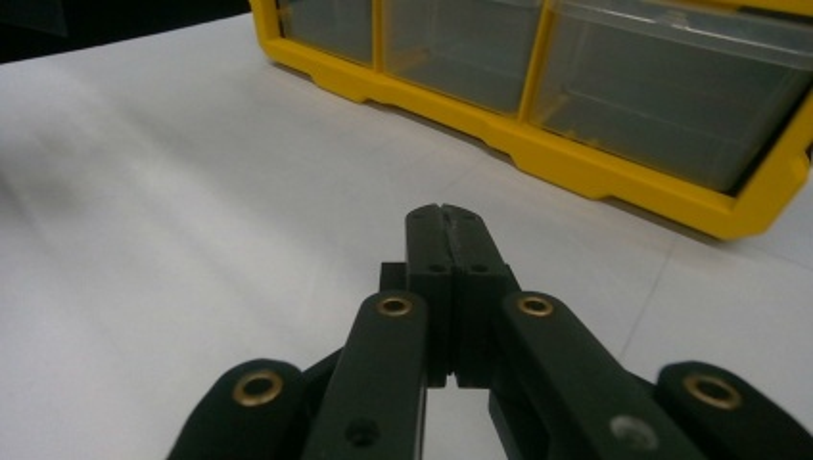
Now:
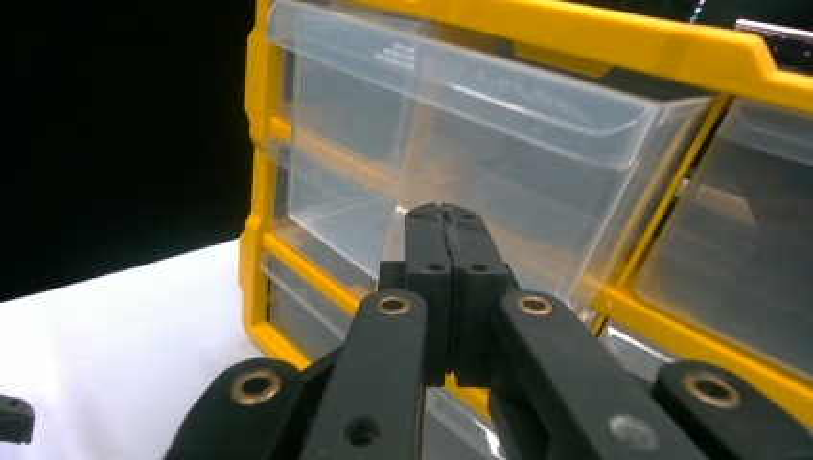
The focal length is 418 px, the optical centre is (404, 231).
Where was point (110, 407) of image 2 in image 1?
[146, 102]
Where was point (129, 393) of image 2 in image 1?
[161, 95]
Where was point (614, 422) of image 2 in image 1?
on the gripper
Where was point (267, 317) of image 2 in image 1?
[282, 34]
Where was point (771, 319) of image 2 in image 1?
out of view
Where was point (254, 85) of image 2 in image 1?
out of view
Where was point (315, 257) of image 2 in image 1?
out of view
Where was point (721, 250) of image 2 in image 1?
out of view
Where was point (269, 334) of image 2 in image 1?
[285, 42]
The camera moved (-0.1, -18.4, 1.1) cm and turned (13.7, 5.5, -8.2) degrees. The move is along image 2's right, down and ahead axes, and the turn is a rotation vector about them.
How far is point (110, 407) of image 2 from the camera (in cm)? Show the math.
In image 1: (146, 102)
Lens distortion: small
Corrected for the turn = (146, 102) rotated by (-13.7, -5.5, 8.2) degrees = (118, 163)
Disparity in y = 163 - 407 = -244 px
Pixels from centre = 163 - 231 = -68 px
Depth = (focal length * move down - pixels from centre * move ahead) / disparity = (418 * (-18.4) - (-68) * 1.1) / (-244) = (-7691.2 - (-74.8)) / (-244) = -7616.4 / (-244) = 31.2 cm
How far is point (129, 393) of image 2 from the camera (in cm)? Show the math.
In image 1: (161, 95)
Lens distortion: small
Corrected for the turn = (161, 95) rotated by (-13.7, -5.5, 8.2) degrees = (136, 159)
Disparity in y = 159 - 393 = -234 px
Pixels from centre = 159 - 231 = -72 px
Depth = (focal length * move down - pixels from centre * move ahead) / disparity = (418 * (-18.4) - (-72) * 1.1) / (-234) = (-7691.2 - (-79.2)) / (-234) = -7612 / (-234) = 32.5 cm
